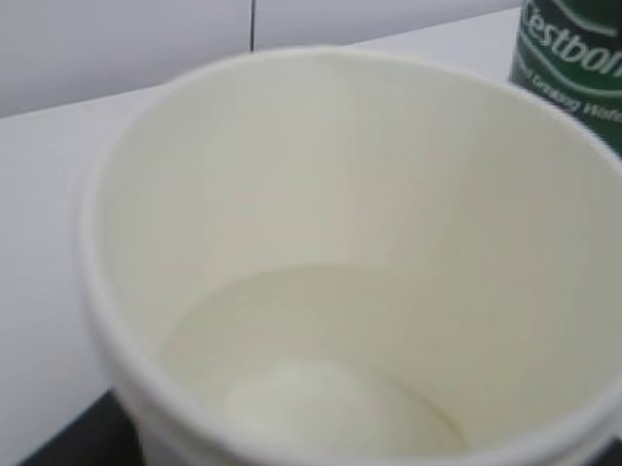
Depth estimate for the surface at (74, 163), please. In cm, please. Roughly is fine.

Approximately 32 cm

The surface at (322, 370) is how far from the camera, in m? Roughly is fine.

Approximately 0.14 m

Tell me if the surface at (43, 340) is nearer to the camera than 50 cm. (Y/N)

Y

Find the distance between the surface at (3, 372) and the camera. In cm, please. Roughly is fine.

Approximately 22 cm

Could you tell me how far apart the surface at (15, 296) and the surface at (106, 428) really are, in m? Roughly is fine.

Approximately 0.16 m

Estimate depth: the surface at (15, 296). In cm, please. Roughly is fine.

Approximately 24 cm

